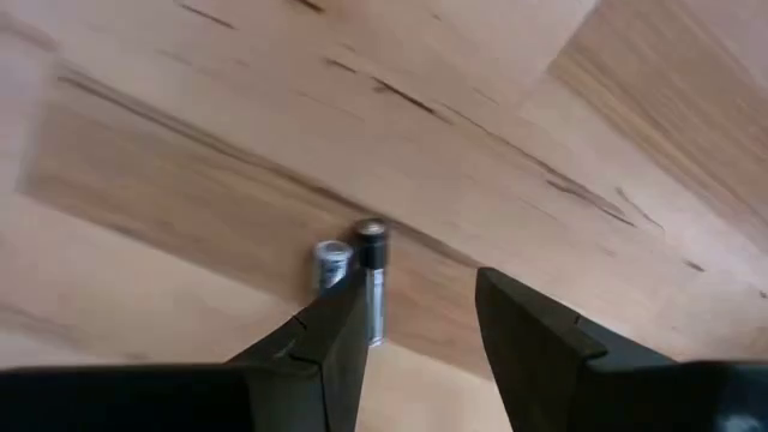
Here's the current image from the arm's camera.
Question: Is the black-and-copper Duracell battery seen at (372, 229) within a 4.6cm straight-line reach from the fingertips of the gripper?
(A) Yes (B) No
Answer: A

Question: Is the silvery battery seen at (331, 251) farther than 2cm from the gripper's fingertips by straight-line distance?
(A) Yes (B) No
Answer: A

